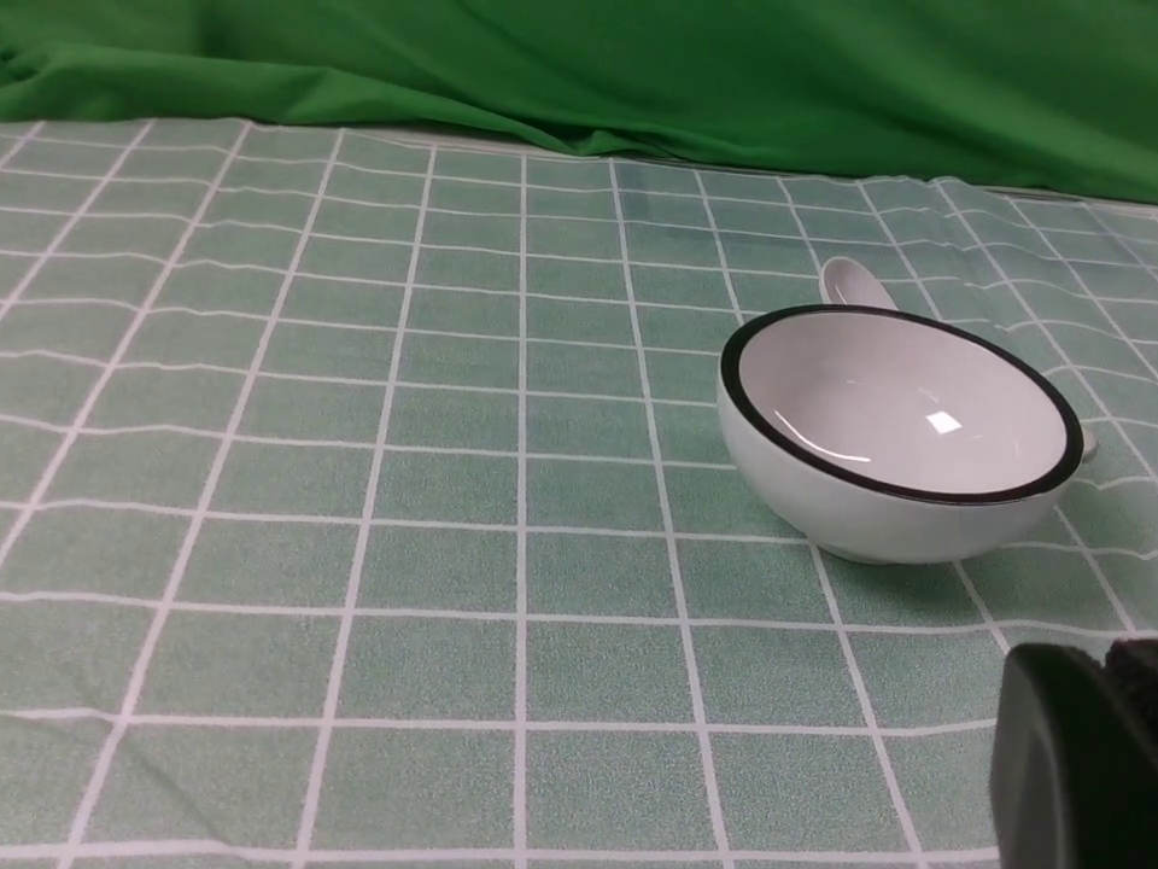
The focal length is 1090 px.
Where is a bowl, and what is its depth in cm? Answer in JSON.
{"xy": [902, 438], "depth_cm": 37.3}
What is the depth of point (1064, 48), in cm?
61.7
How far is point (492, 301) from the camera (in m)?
0.458
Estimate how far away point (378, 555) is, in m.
0.325
